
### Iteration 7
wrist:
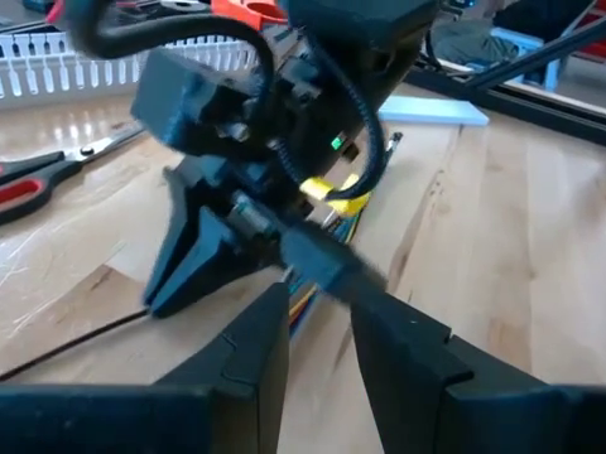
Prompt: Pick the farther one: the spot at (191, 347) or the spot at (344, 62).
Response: spot at (191, 347)

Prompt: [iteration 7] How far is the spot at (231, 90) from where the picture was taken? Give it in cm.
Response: 15.9


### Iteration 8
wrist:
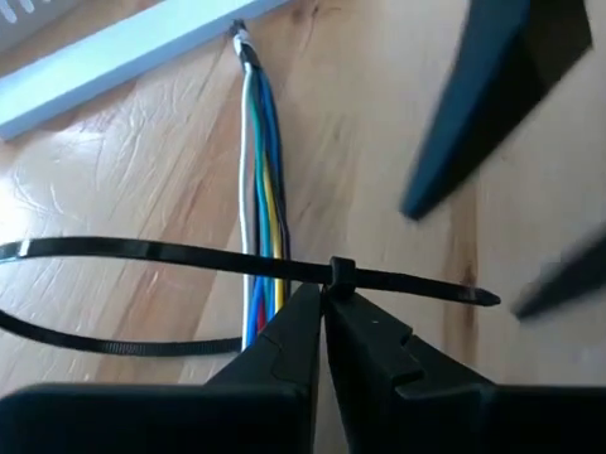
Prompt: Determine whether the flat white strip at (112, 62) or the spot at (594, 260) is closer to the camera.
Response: spot at (594, 260)

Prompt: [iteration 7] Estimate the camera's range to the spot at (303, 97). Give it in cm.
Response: 18.4

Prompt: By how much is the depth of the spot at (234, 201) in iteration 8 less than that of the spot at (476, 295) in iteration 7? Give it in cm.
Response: 13.1


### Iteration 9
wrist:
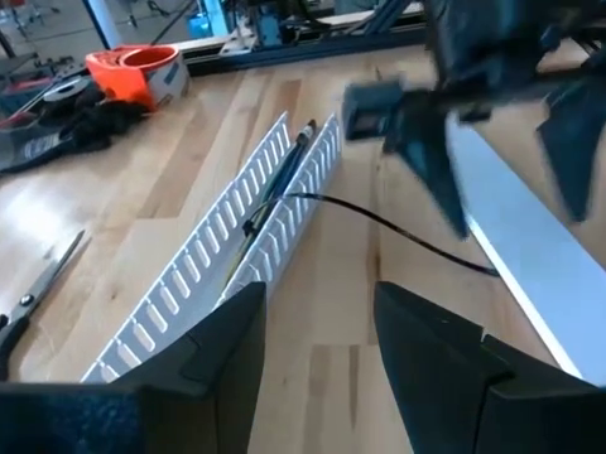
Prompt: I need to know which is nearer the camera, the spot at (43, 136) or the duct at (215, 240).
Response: duct at (215, 240)

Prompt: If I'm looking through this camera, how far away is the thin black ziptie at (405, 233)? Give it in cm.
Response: 30.3

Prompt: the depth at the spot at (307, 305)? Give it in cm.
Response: 26.8

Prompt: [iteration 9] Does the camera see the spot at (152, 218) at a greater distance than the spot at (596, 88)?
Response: Yes.


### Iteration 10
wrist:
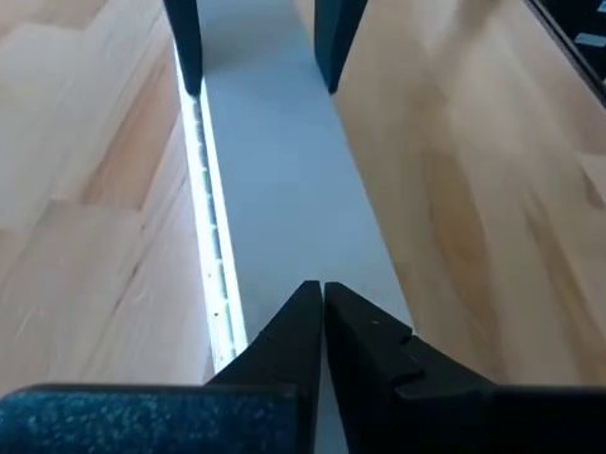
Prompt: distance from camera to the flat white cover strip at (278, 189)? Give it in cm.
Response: 12.7

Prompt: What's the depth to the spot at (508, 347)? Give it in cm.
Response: 18.2

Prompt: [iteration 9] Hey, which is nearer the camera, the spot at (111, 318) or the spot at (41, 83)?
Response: spot at (111, 318)

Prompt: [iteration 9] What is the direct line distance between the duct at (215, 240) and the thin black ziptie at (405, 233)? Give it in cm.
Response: 13.9

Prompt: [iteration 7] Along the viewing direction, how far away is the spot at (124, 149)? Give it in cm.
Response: 35.1

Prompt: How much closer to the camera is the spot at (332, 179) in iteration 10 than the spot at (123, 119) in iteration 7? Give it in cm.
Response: 25.5

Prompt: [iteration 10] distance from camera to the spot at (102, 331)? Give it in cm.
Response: 15.4

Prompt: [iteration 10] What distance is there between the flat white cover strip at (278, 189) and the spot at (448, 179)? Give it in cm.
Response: 15.4

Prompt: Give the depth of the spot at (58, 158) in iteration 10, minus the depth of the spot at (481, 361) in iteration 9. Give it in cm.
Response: 14.1

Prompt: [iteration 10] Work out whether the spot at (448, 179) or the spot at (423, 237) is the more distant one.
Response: spot at (448, 179)

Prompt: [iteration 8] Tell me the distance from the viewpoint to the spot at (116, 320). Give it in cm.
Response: 14.1

